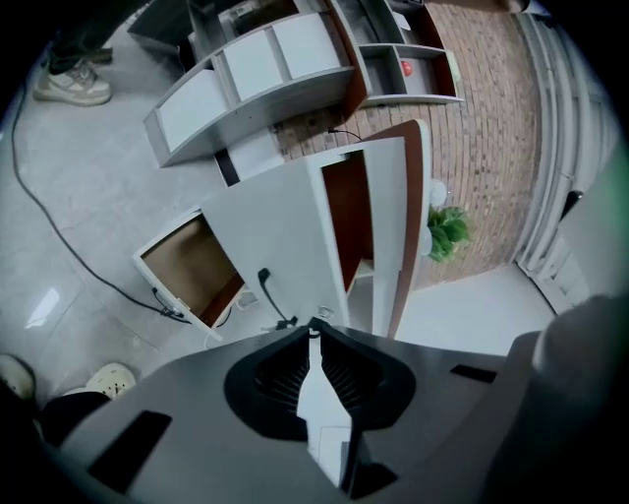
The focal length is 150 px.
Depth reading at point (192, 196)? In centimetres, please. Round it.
Roughly 51cm.

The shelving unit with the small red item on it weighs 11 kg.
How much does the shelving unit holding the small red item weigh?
11 kg

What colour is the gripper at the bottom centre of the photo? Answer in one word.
Black

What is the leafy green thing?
A plant

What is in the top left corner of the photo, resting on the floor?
It is a person's foot in a light-coloured shoe.

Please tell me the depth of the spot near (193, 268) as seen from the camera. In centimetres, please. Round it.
Roughly 40cm.

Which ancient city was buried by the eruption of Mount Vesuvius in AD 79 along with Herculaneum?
Pompeii

